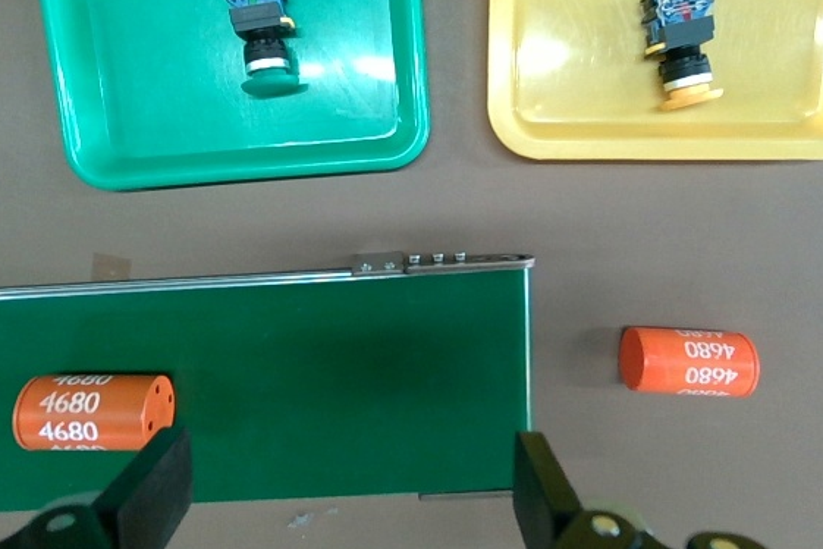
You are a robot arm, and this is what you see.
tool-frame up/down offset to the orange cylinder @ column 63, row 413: 6.8 centimetres down
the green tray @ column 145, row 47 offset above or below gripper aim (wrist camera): 16.8 centimetres up
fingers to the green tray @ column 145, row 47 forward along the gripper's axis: 26.1 centimetres
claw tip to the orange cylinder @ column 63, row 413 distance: 27.2 centimetres
